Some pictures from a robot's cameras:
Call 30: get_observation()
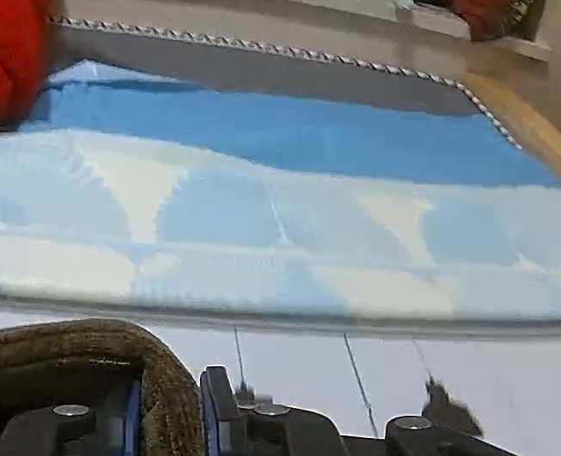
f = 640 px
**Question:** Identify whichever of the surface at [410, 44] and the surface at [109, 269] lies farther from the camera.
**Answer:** surface at [410, 44]

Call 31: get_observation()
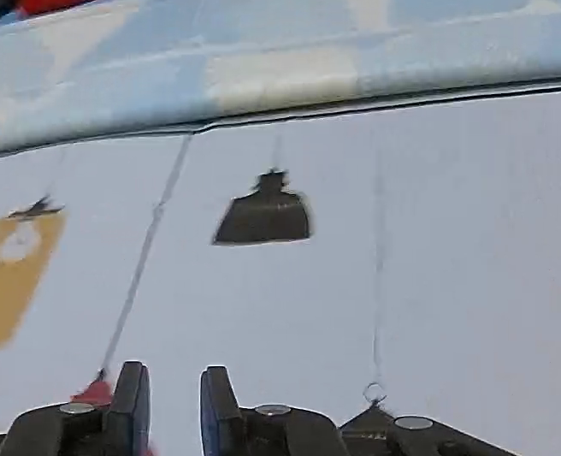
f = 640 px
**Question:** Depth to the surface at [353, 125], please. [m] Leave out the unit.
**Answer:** 0.43

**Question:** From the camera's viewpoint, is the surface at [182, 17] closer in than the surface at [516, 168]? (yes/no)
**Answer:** No

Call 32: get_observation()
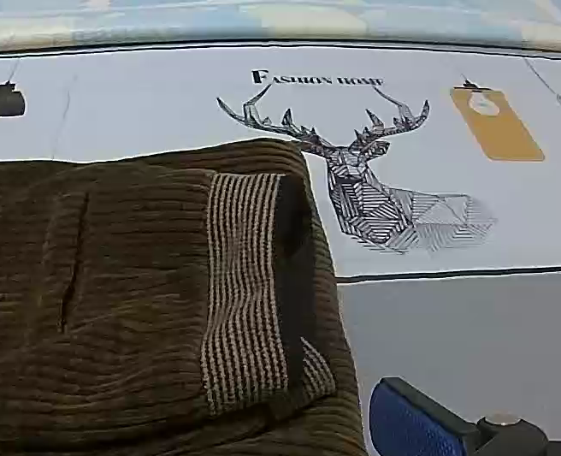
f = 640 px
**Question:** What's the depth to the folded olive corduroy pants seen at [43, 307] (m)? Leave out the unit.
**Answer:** 0.29

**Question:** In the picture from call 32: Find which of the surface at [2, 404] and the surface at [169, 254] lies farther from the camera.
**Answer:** surface at [169, 254]

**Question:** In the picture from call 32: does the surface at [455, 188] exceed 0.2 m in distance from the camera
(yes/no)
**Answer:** Yes

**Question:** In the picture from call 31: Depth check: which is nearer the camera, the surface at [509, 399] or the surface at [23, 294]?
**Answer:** surface at [509, 399]

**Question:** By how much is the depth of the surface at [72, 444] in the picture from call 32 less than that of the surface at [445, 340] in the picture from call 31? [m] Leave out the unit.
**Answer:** 0.06

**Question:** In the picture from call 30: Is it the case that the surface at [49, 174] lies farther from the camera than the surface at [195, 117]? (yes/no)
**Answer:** No

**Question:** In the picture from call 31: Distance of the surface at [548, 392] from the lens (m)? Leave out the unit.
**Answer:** 0.26

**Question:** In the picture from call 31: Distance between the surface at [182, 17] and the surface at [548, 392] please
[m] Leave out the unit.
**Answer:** 0.49

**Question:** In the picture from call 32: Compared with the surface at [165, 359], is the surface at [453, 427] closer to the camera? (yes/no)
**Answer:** Yes

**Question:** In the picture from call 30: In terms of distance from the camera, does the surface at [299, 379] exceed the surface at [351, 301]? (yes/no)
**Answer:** No

